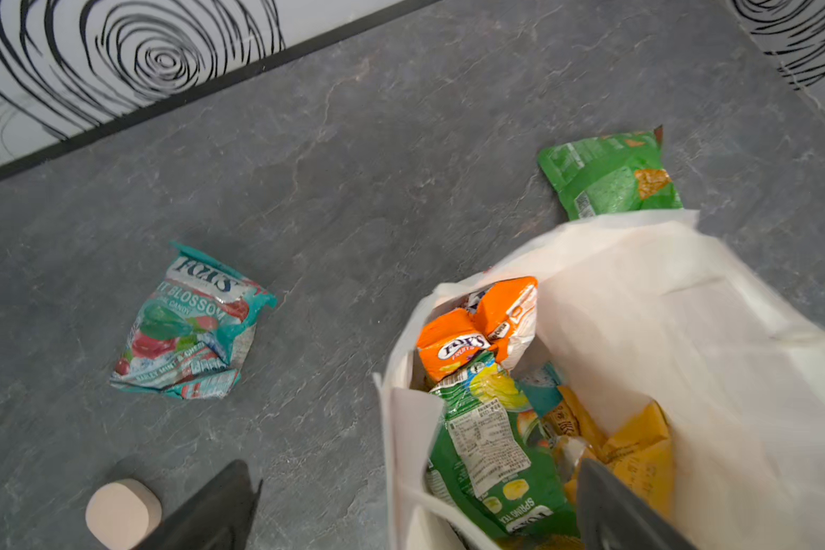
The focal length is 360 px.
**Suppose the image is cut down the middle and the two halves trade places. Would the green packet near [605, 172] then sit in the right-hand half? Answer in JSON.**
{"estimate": "no"}

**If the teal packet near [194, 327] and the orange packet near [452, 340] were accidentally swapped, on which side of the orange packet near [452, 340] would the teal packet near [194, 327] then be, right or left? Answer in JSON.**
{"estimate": "right"}

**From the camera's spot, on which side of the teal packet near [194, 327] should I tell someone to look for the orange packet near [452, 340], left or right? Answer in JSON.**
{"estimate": "right"}

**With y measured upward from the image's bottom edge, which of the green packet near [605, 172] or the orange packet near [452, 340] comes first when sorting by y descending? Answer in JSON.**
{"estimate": "the green packet"}

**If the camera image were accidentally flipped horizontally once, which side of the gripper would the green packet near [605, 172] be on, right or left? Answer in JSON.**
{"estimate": "left"}

